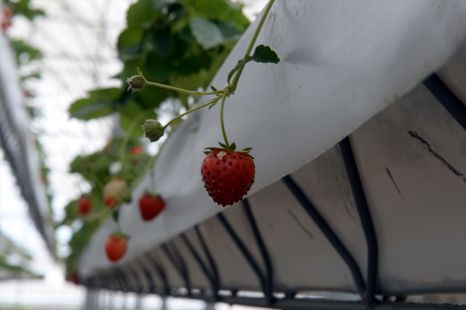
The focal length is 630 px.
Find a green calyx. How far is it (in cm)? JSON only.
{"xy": [228, 149], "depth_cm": 33.6}
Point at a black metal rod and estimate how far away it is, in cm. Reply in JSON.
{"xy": [363, 218], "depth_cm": 38.5}
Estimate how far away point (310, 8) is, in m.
0.34
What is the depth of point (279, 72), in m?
0.37
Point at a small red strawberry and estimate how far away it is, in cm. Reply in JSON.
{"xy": [228, 175], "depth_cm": 32.1}
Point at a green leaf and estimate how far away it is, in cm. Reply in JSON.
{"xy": [95, 104], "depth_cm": 72.9}
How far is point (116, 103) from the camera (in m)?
0.73
